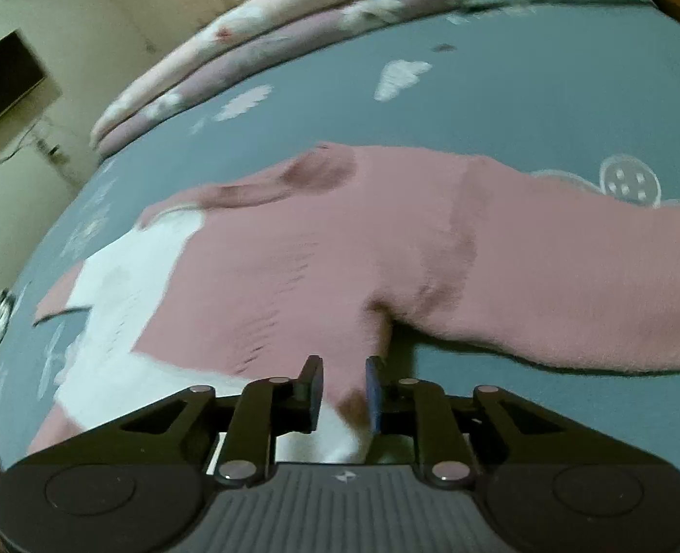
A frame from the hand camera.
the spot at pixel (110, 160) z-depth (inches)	47.2
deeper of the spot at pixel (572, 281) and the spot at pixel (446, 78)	spot at pixel (446, 78)
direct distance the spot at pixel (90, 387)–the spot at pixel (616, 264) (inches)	18.0
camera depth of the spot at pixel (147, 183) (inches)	25.6
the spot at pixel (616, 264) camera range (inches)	6.2
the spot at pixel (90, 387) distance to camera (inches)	11.9
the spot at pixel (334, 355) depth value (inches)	7.6
